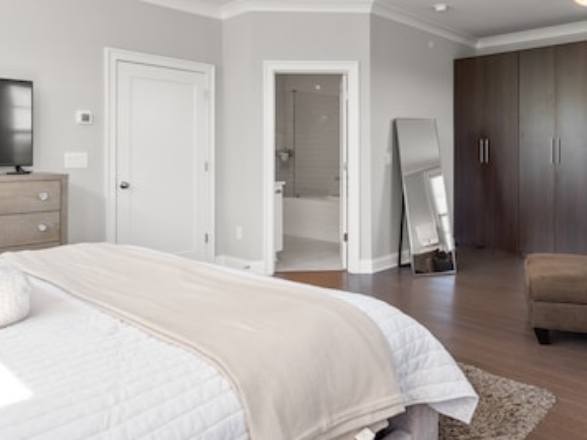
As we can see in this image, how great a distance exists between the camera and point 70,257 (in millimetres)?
2474

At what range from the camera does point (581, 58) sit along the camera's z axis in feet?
15.6

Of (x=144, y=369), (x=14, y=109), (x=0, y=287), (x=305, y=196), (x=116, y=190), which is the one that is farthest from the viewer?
(x=305, y=196)

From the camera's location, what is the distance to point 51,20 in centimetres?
399

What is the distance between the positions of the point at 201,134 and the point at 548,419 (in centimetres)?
388

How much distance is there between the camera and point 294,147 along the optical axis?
26.1 feet

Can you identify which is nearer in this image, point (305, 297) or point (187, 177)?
point (305, 297)

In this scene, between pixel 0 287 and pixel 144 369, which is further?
pixel 0 287

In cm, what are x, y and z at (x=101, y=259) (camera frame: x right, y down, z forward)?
(-86, 17, 241)

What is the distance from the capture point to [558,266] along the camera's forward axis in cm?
312

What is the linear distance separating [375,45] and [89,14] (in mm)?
2554

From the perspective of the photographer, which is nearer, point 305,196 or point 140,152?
point 140,152

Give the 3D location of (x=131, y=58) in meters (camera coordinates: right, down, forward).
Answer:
(-1.41, -1.44, 4.44)

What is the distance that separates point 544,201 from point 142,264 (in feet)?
14.9

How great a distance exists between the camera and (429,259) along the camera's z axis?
499 cm

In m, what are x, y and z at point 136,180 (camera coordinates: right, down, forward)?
(-1.39, -0.38, 4.63)

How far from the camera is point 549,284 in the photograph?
2.96 m

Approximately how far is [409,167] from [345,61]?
1.30 metres

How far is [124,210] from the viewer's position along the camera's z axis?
459 cm

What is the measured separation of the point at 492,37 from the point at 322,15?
2.59 meters

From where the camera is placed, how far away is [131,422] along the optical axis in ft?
3.51

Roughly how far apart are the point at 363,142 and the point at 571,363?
2.76 m

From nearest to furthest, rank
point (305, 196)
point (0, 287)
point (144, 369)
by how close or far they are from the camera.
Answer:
point (144, 369), point (0, 287), point (305, 196)
